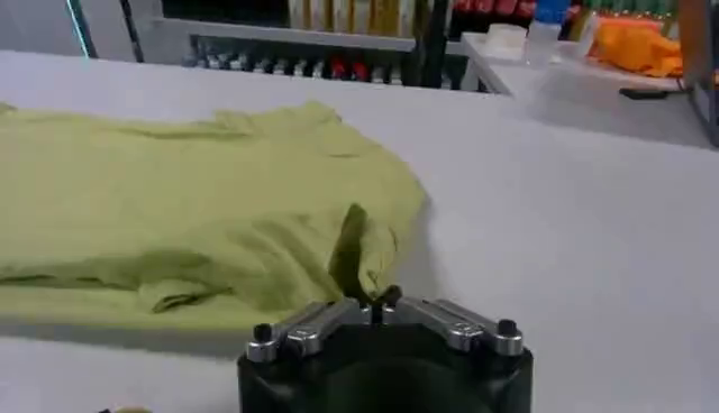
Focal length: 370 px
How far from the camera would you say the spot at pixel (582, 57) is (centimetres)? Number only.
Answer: 94.0
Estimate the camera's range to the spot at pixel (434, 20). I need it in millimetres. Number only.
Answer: 1113
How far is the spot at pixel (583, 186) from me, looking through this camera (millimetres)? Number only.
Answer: 417
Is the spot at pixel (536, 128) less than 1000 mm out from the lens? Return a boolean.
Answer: True
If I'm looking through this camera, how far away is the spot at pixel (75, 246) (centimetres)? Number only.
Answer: 27.0
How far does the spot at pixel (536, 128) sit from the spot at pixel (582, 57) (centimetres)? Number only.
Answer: 58.2
